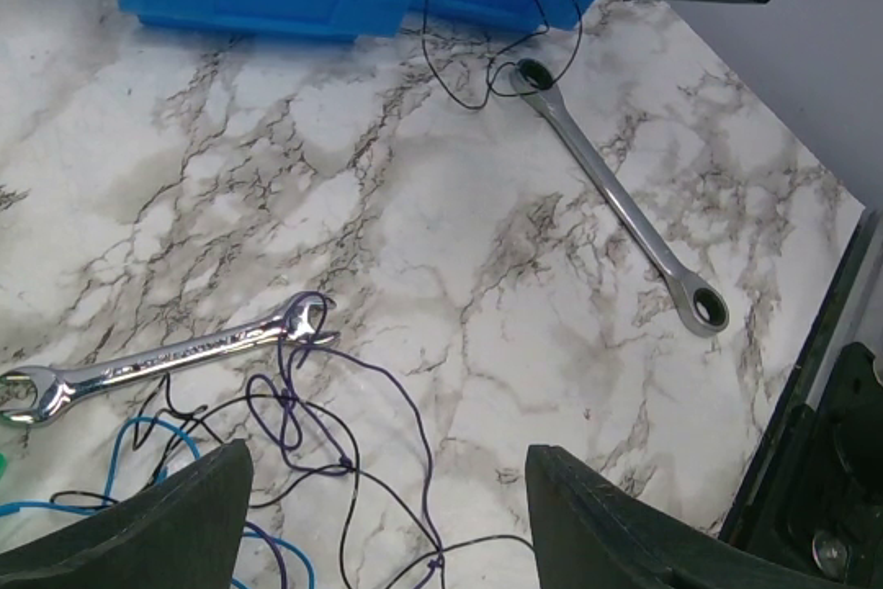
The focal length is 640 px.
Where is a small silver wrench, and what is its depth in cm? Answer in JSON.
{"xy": [700, 305], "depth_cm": 44.1}
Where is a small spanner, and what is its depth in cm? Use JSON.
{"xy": [290, 324], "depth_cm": 30.9}
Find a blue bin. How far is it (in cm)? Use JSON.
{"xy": [329, 10], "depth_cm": 34.9}
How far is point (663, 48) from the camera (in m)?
0.548
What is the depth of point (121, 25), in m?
0.336
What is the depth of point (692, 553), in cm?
8.4
